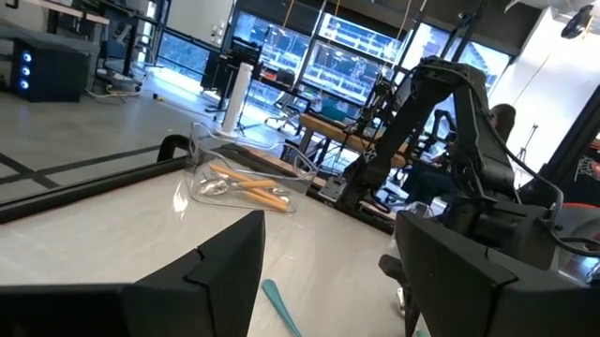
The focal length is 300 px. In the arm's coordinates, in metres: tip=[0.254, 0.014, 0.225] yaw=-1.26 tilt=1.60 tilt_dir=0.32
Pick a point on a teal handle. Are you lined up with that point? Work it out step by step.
Teal handle: pixel (269, 286)
Where the gripper would land if lowered straight down: below the image
Gap right in the image ≈ 0.034 m
Gap up in the image ≈ 0.251 m
Image right, in the arm's axes = (cos(yaw), sin(yaw)) = (cos(-1.26), sin(-1.26)) = (0.306, -0.952)
Image up, in the arm's axes = (-sin(yaw), cos(yaw)) = (0.952, 0.306)
Move = gap right * image right + gap up * image up = 0.034 * (0.306, -0.952) + 0.251 * (0.952, 0.306) = (0.249, 0.044) m
Target = tip + move = (0.254, 0.014) + (0.249, 0.044) = (0.503, 0.058) m
Distance to move = sqrt(0.249^2 + 0.044^2) = 0.253 m
Lined up (within 0.02 m)? 0.253 >= 0.02, so no
